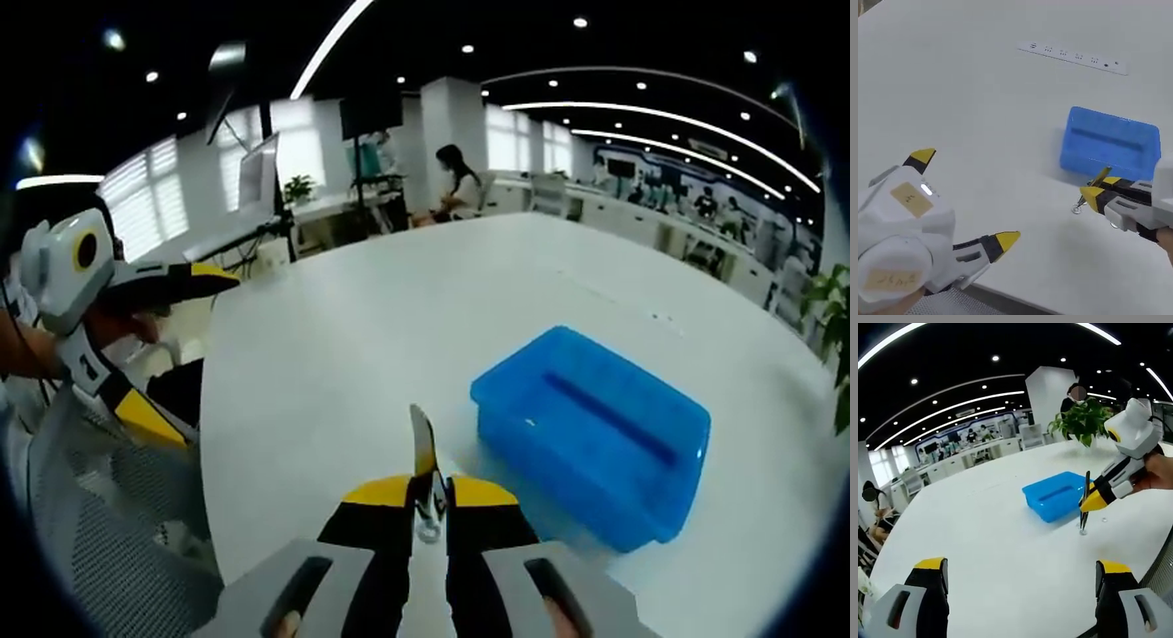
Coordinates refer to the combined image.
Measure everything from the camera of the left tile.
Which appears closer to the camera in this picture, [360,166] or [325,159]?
[360,166]

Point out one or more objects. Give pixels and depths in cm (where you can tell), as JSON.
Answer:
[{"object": "blue container", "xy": [592, 433], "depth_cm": 19.5}, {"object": "white table", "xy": [332, 334], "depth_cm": 34.4}, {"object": "tweezers", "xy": [421, 453]}]

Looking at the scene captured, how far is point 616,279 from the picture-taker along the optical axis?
17.79 inches

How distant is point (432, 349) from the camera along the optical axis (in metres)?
0.31

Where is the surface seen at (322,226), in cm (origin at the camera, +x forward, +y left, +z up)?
(269.4, 114.1, 121.0)

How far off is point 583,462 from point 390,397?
0.17 m

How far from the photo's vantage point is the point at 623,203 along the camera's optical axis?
1.93 meters

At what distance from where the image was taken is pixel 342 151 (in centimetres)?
338.3

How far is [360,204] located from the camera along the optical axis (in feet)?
5.45

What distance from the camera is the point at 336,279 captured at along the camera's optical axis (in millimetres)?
498

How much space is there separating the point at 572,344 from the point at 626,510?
153 millimetres

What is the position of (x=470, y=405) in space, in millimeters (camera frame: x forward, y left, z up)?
(237, -37, -58)

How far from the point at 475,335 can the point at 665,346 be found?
26.6cm

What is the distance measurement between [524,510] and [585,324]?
26.2 cm

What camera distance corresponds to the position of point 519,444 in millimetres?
166

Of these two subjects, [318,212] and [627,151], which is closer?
[318,212]

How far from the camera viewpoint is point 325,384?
269mm

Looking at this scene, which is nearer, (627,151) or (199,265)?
(199,265)
